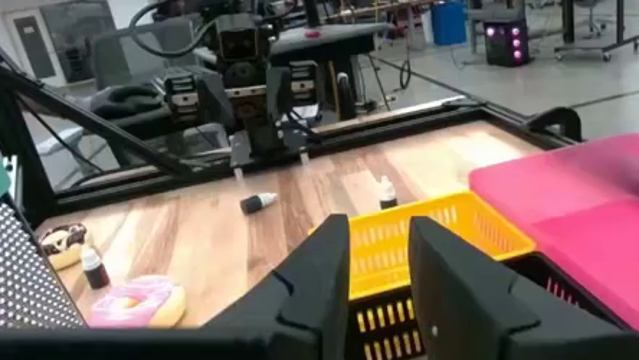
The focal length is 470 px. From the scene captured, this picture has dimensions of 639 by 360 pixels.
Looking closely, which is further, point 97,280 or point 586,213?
point 97,280

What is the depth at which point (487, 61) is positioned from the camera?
5013 millimetres

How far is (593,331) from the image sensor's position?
57 mm

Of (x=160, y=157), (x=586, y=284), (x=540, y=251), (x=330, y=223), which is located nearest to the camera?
(x=330, y=223)

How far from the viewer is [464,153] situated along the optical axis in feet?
2.189

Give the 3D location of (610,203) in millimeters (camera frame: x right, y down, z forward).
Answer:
(294, 24, 462)

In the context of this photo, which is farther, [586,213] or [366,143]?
[366,143]

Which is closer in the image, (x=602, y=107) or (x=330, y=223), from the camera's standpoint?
(x=330, y=223)

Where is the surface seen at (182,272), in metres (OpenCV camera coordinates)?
(-0.145, 0.098, 0.509)

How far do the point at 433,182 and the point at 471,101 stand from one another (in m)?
0.305

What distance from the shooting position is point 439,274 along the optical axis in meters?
0.082

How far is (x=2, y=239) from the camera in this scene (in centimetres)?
20.5

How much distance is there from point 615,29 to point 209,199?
17.831ft

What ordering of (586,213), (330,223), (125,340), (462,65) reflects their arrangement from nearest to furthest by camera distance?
(125,340)
(330,223)
(586,213)
(462,65)

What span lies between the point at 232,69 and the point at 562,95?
143.08 inches

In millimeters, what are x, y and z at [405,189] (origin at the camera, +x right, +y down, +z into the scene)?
(109, 11, 593)

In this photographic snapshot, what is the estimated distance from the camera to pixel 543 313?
0.062 meters

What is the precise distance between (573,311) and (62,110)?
765 mm

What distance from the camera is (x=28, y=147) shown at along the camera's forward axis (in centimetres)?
71.7

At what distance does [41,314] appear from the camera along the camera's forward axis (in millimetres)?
218

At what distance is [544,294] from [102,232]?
2.202 ft

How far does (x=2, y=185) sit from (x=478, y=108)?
72.7 centimetres

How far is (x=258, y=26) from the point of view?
0.564 metres
